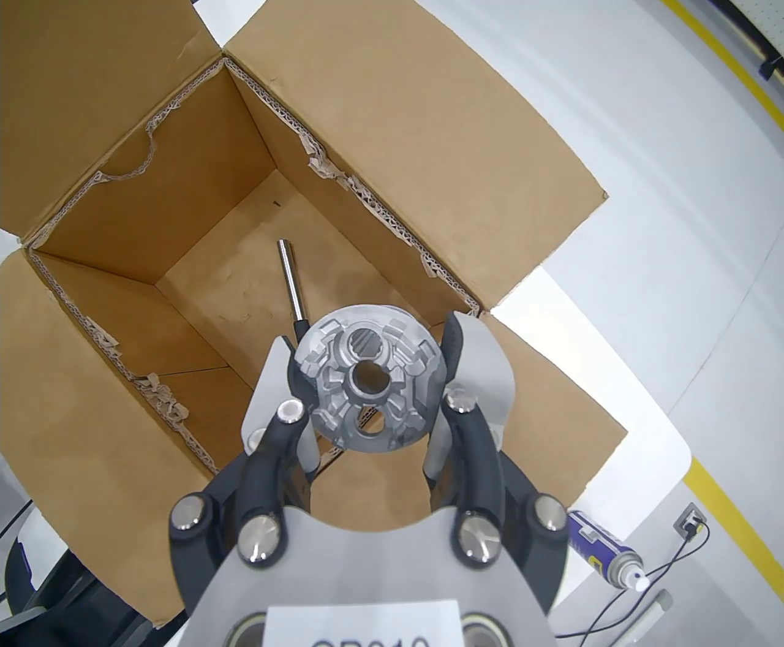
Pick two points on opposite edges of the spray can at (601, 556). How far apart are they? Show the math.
Real size ≈ 4.2 cm
Edge pixels: (592, 567), (617, 538)
Size in pixels = √((617 - 592)² + (567 - 538)²) = 38 px
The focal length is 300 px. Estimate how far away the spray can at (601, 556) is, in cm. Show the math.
Distance = focal length · real size / size in pixels = 300 · 4.2 / 38 = 33.2 cm
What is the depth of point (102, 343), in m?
0.216
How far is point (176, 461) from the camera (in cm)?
20.5
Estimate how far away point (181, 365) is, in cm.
28.1
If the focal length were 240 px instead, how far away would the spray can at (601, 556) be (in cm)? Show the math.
Distance = focal length · real size / size in pixels = 240 · 4.2 / 38 = 26.5 cm
